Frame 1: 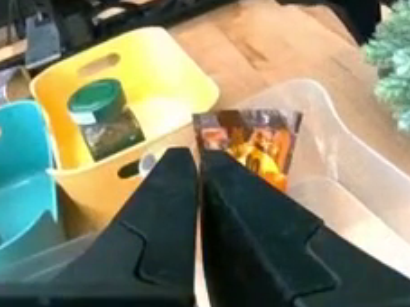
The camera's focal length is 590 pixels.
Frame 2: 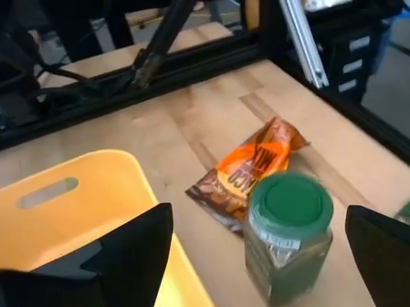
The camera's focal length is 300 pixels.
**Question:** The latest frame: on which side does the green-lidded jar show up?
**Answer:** right

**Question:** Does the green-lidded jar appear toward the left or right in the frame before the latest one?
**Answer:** left

